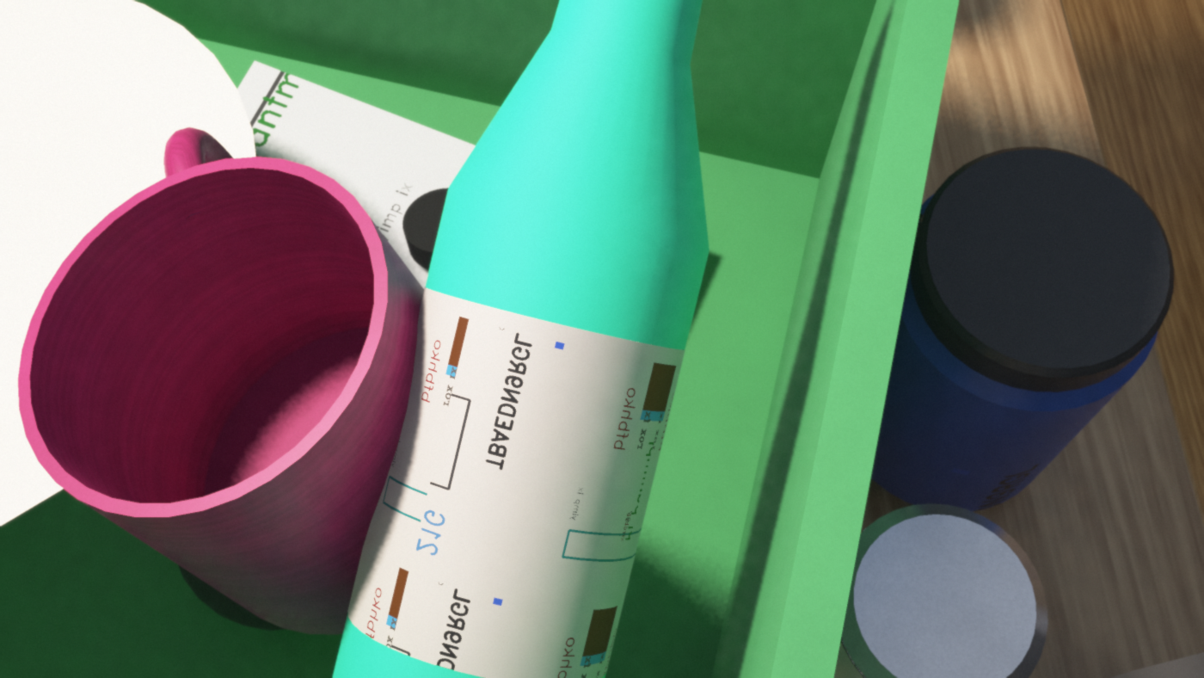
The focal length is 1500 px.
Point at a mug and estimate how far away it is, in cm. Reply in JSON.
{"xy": [230, 376], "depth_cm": 40.1}
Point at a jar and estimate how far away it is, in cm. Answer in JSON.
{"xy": [1016, 323], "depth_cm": 40.5}
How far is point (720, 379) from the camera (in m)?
0.530
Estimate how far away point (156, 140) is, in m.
0.440
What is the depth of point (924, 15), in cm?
33.1
